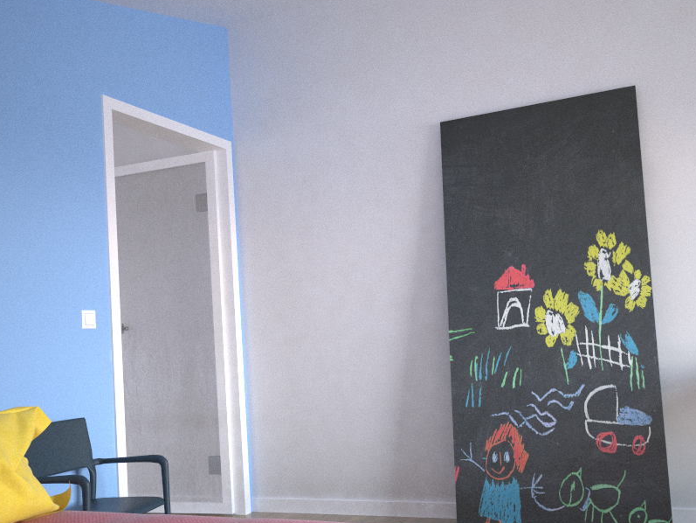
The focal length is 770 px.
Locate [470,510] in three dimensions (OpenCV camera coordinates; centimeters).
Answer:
(58, 117, 359)

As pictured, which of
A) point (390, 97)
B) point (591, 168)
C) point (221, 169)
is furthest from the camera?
point (221, 169)

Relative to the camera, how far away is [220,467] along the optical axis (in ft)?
14.2

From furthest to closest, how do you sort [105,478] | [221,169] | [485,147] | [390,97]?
[221,169] → [390,97] → [485,147] → [105,478]

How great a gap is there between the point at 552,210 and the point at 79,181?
7.10 feet

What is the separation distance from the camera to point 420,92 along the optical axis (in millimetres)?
4094

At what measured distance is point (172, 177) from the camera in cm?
461

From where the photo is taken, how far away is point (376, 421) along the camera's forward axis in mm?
4066

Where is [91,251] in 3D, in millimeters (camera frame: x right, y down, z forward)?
(-1139, -44, 3465)

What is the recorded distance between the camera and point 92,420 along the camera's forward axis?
3354mm

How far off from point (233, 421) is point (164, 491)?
125 centimetres

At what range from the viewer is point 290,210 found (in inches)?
173

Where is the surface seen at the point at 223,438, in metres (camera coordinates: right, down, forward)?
(-0.70, 1.00, 4.34)

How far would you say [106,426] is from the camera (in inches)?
135

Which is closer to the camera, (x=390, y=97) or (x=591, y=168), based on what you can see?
(x=591, y=168)

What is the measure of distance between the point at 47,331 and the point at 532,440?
2.17 m

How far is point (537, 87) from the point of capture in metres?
3.82

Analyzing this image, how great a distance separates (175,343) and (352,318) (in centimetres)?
109

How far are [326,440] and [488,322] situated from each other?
45.5 inches

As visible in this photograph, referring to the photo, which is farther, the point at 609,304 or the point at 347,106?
the point at 347,106

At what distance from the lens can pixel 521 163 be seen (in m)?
3.77

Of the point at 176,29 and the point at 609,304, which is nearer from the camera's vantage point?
the point at 609,304

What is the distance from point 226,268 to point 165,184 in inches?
25.9
